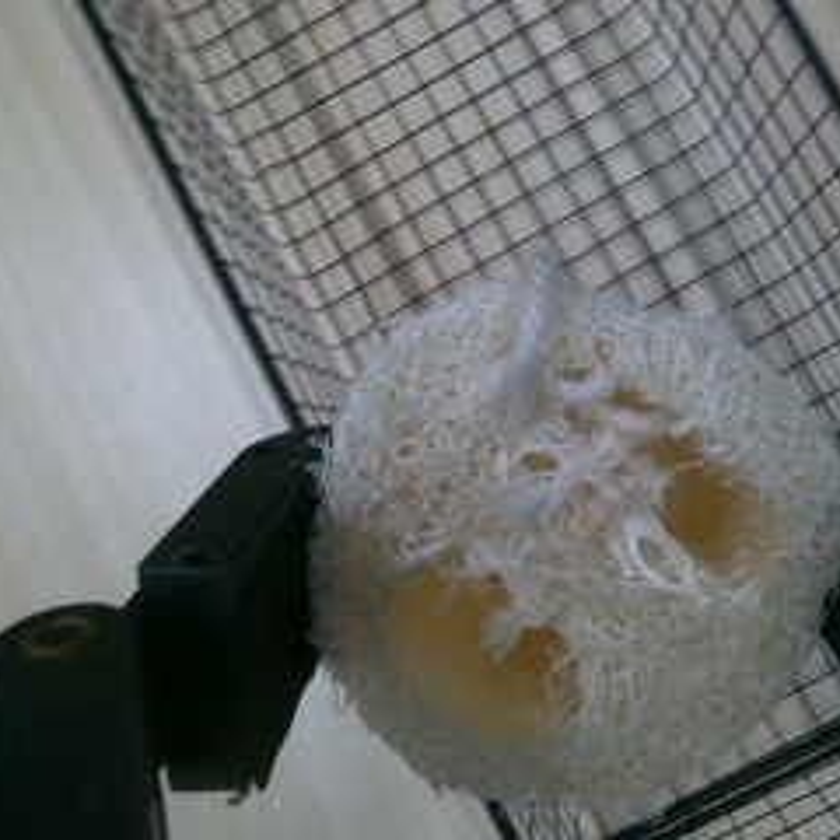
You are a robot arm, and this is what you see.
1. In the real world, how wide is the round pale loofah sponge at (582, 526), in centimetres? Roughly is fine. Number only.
5
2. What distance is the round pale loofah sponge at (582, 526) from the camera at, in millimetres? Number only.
70
